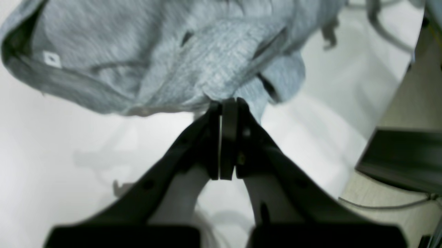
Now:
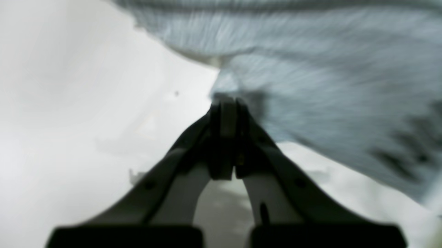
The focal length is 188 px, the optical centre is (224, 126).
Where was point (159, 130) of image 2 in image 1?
[22, 130]
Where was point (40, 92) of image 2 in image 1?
out of view
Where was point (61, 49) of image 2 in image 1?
out of view
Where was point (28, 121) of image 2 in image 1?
out of view
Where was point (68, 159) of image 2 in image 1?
out of view
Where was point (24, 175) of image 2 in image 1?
out of view
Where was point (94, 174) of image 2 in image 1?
out of view
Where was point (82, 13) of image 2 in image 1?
out of view
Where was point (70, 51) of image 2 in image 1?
out of view
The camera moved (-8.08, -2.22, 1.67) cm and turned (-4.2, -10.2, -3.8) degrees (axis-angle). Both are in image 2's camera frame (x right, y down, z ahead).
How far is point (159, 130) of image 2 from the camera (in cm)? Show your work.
Same point in image 1: (22, 130)
Lens distortion: too large to triangulate
Depth ≈ 16.3 cm
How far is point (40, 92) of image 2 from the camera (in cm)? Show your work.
Same point in image 1: out of view, so can't triangulate
Depth ≈ 15.7 cm
